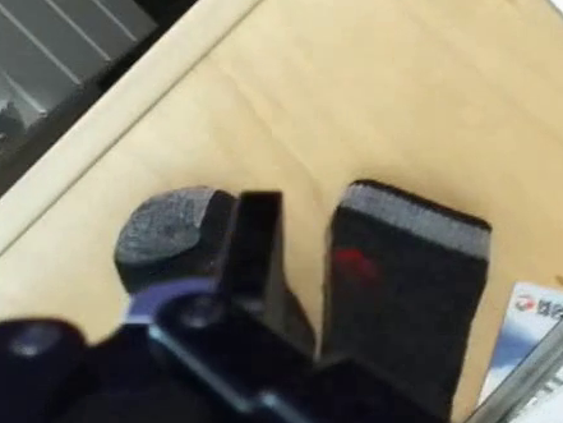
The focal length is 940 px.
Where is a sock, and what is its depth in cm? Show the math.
Location: (405, 280)
Endpoints: (325, 278), (472, 317)
Span in pixels = sqrt((472 - 325)**2 + (317 - 278)**2) = 152 px
Actual span ~ 6.8 cm
Distance from the camera = focal length * actual span / span in pixels = 940 * 6.8 / 152 = 42.1 cm
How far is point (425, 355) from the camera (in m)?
0.42
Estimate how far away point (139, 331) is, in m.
0.12
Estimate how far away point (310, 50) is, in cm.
42.1
